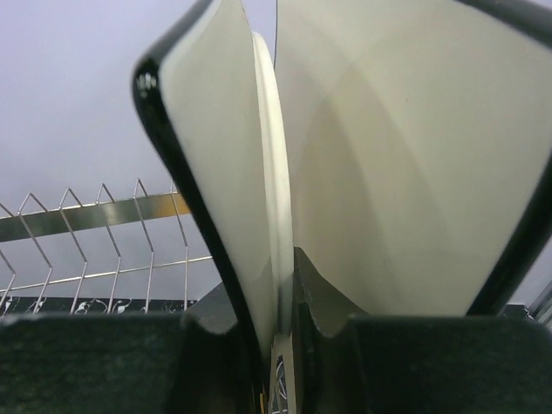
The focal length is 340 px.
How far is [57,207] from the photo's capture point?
504 mm

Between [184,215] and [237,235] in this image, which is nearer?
[237,235]

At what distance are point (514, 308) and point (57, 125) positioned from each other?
0.777 metres

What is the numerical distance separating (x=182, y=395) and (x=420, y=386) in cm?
2.7

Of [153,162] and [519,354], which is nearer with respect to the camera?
[519,354]

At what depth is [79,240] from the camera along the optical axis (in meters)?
0.556

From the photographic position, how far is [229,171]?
0.233ft

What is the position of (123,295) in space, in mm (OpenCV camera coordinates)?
(-298, 174, 665)

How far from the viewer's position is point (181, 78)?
5.2cm

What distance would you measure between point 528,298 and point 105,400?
75.7cm

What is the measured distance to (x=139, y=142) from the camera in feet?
1.396

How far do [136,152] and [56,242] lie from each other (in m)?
0.259

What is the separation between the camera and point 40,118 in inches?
16.04

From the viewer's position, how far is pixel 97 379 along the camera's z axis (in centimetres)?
3.0

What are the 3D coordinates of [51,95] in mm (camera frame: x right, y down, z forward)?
(-255, -127, 388)

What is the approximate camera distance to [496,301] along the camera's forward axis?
0.237ft

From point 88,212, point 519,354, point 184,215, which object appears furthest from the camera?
point 184,215

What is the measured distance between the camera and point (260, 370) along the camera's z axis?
83 millimetres

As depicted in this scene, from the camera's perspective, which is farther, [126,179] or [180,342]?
[126,179]

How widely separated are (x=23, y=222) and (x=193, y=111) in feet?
1.056

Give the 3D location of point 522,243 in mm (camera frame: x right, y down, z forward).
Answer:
(47, 7, 64)

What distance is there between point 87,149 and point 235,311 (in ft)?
1.444

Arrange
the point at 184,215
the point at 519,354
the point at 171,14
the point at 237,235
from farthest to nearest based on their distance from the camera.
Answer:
the point at 184,215 → the point at 171,14 → the point at 237,235 → the point at 519,354
